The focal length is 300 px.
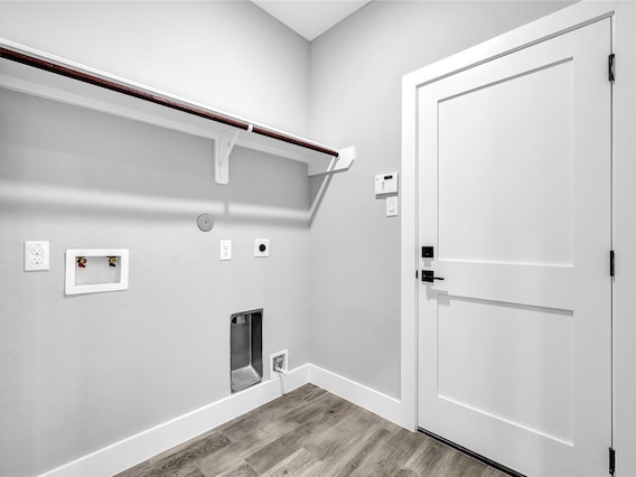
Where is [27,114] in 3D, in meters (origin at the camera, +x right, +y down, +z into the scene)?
(-1.18, -0.50, 1.16)

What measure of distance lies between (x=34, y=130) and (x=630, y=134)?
2349 millimetres

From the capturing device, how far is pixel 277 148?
204 centimetres

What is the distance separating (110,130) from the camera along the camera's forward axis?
4.50 ft

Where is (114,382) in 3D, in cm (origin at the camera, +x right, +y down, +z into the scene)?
(-97, 68, 138)

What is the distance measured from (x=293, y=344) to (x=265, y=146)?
4.71 feet

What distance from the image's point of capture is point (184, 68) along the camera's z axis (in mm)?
1646

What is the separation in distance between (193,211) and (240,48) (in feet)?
3.65

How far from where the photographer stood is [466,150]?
1614 millimetres

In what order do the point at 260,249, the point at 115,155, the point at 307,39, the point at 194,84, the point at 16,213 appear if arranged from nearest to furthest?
the point at 16,213 < the point at 115,155 < the point at 194,84 < the point at 260,249 < the point at 307,39

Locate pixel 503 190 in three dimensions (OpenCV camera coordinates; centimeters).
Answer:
(90, -23, 151)

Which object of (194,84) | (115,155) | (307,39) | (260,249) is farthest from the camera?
(307,39)

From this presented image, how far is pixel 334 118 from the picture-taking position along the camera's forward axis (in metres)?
2.21

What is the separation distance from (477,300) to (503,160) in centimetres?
71

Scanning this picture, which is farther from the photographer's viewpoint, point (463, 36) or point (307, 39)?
point (307, 39)

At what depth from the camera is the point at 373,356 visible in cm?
198

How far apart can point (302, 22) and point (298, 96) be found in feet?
1.64

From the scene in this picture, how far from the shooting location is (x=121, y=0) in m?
1.40

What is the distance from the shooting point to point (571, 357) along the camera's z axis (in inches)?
52.5

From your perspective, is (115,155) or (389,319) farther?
(389,319)

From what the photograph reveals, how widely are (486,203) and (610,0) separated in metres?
0.88

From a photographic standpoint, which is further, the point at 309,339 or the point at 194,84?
the point at 309,339

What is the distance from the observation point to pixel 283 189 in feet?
7.11
